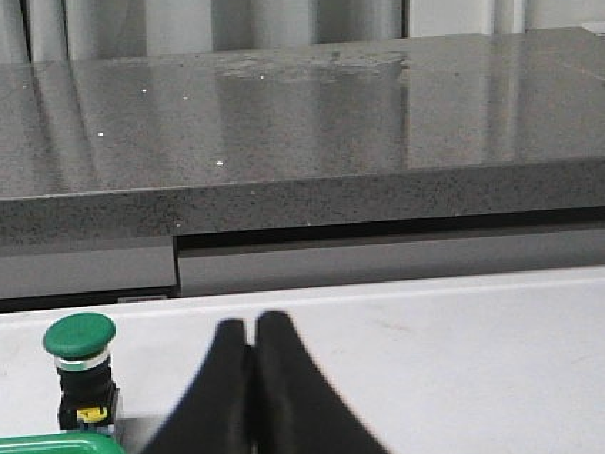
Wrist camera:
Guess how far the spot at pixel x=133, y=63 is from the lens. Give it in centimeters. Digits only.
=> 102.5
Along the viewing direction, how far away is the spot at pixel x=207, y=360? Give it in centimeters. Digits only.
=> 9.7
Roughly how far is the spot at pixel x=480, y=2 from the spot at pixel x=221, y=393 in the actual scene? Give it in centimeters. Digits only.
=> 113.4
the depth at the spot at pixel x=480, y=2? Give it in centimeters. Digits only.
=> 111.8
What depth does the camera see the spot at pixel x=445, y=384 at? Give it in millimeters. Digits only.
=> 460
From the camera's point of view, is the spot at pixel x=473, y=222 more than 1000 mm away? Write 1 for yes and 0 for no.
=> 0
